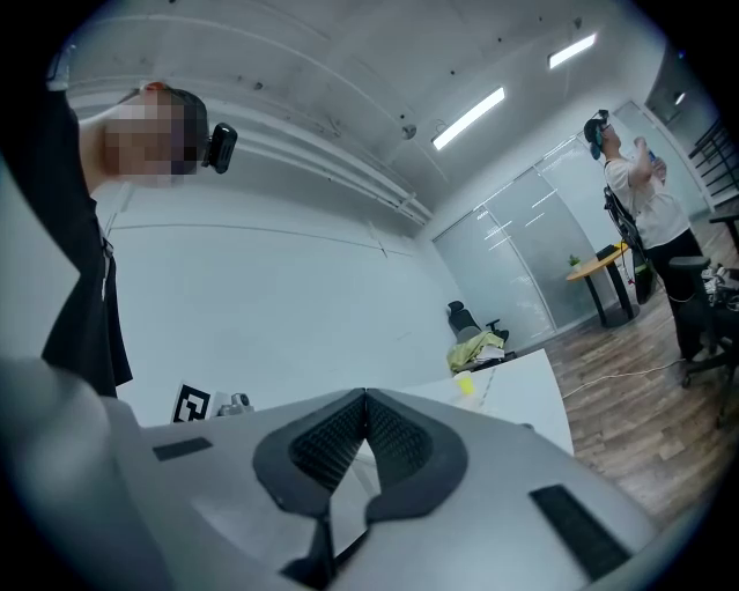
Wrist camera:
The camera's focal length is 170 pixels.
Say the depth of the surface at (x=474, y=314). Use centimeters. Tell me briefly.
Looking through the camera, the surface at (x=474, y=314) is about 249cm away.
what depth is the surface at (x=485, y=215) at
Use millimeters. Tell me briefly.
From where the picture was taken, the surface at (x=485, y=215) is about 2266mm away.
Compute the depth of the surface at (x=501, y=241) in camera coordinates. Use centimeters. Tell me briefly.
The surface at (x=501, y=241) is at a depth of 216cm.
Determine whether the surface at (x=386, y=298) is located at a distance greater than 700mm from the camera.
yes
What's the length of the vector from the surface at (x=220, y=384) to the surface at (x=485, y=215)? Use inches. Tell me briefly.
The surface at (x=220, y=384) and the surface at (x=485, y=215) sit about 132in from each other.
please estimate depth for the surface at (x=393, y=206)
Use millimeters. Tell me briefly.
In this image, the depth of the surface at (x=393, y=206) is roughly 2198mm.
